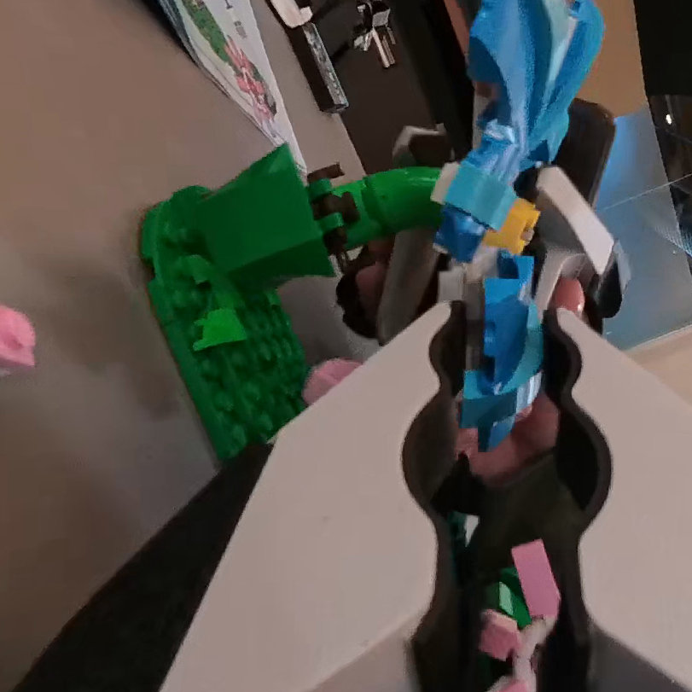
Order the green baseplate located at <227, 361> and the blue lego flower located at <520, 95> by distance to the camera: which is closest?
blue lego flower

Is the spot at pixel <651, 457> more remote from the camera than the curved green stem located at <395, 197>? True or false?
False

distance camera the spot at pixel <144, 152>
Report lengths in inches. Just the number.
7.6

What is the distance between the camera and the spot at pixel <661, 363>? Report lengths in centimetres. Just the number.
434.3

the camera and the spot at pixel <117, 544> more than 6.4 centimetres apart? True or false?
True

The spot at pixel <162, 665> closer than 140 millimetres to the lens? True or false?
True

